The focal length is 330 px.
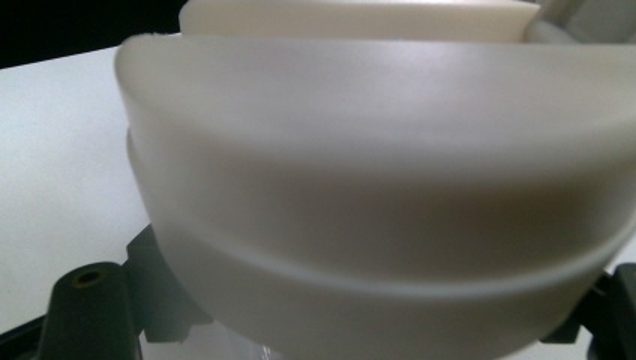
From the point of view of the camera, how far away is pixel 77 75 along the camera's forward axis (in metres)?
0.32

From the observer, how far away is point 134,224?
0.17m

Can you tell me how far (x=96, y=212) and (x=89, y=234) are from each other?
0.02m

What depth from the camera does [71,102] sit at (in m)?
0.27

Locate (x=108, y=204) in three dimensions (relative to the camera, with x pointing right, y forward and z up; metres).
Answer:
(-0.115, 0.179, -0.014)

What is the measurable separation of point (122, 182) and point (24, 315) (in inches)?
3.30

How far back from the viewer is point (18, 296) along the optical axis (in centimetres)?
13.6

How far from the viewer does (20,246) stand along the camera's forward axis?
155 millimetres

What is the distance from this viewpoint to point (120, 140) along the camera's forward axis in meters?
0.23

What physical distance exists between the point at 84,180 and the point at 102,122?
75 millimetres

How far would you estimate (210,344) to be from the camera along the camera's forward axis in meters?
0.12

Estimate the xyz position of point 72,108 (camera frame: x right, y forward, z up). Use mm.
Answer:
(-199, 264, 58)

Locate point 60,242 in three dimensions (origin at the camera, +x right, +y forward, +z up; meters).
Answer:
(-0.125, 0.158, -0.031)

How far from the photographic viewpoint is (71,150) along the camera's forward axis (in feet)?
0.71

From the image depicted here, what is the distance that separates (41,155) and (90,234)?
95 mm

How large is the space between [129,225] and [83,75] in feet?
0.77

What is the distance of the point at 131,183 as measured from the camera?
194mm
